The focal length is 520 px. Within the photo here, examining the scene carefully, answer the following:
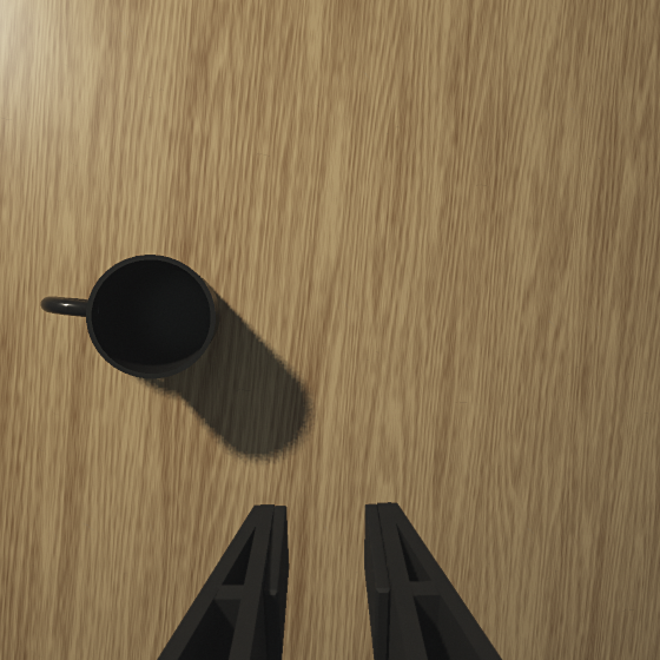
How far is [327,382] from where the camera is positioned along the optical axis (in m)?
0.426

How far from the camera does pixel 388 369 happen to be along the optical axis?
0.435 metres

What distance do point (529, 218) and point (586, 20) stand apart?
17.8 centimetres

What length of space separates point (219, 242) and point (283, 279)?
57 mm

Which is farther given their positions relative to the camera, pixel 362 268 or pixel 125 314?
pixel 362 268

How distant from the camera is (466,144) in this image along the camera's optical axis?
0.438 metres

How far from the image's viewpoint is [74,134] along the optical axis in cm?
38.3

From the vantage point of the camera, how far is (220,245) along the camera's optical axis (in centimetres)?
40.6

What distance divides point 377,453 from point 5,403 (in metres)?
0.287

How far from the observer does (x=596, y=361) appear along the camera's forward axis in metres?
0.469

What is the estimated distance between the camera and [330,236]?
0.421m

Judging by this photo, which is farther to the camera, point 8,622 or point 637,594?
point 637,594

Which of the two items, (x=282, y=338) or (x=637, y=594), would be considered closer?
(x=282, y=338)

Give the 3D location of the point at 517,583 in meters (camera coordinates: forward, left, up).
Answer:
(0.466, -0.167, -0.226)

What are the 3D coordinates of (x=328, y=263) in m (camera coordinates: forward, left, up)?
(0.421, 0.001, 0.054)

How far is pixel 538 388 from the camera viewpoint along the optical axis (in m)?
0.460

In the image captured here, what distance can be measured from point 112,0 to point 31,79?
0.273ft

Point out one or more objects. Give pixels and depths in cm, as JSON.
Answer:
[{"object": "mug", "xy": [146, 316], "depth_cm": 39.5}]
